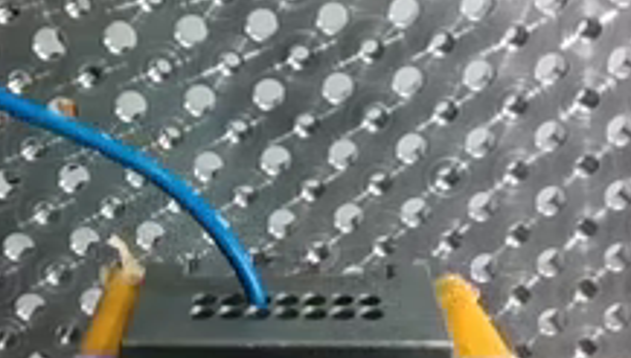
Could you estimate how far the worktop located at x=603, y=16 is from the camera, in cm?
24.6 cm.

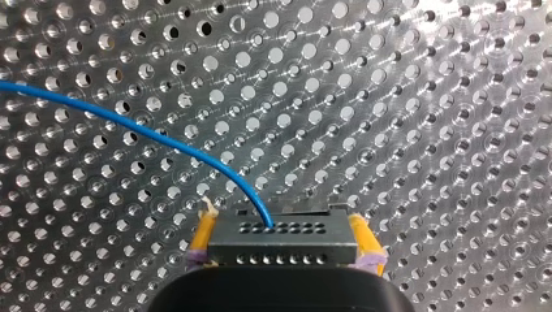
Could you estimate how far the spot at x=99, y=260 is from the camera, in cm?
28.1 cm.

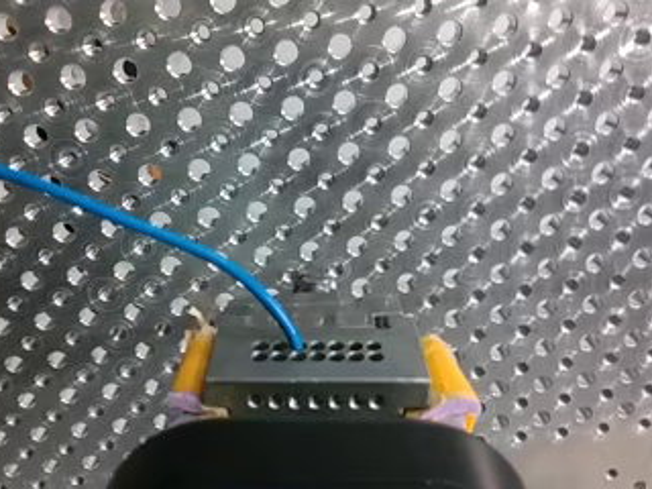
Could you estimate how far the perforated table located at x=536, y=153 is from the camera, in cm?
24.5 cm.

